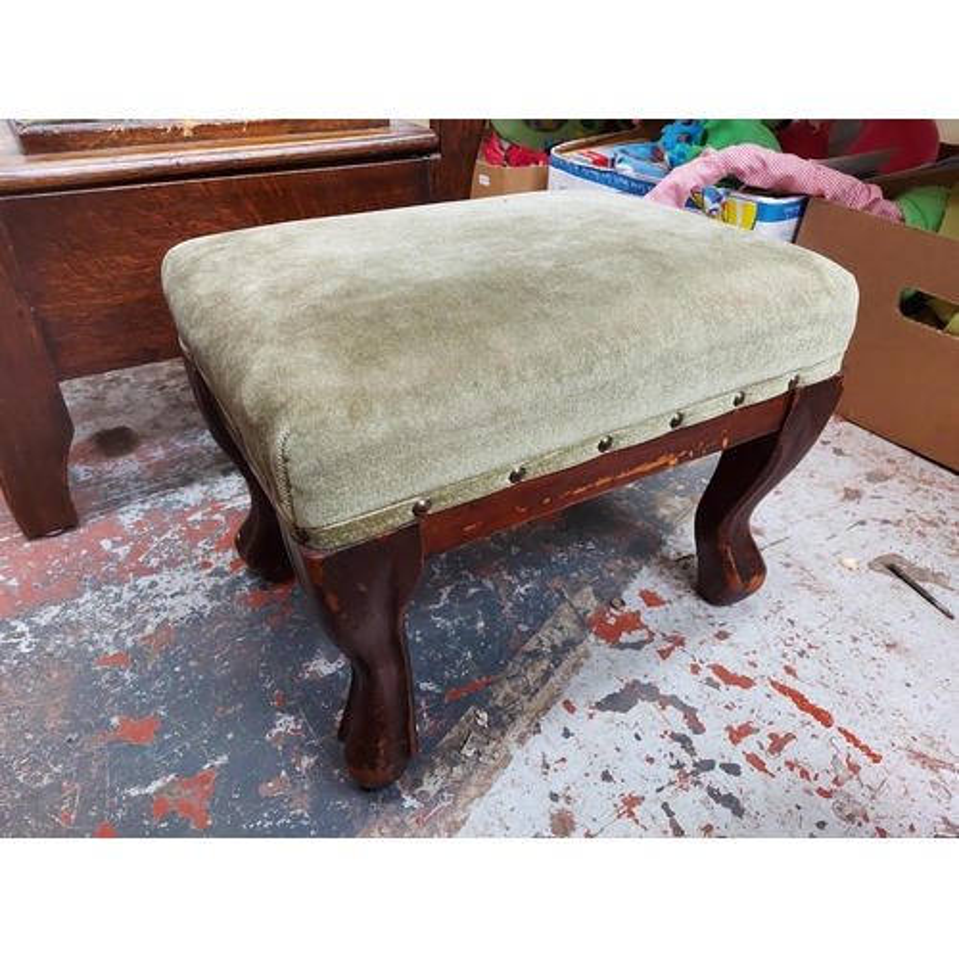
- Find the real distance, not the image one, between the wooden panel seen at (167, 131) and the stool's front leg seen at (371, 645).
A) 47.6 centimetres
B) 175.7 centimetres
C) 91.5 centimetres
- A)
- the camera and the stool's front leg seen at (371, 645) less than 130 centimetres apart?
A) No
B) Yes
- B)
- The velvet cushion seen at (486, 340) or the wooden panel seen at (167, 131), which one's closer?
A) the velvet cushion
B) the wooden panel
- A)
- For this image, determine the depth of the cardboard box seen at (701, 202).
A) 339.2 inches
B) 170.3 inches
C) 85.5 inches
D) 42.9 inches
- D)
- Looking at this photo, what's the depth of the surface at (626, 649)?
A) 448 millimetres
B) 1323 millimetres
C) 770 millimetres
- C)
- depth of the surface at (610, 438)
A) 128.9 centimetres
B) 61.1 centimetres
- B)
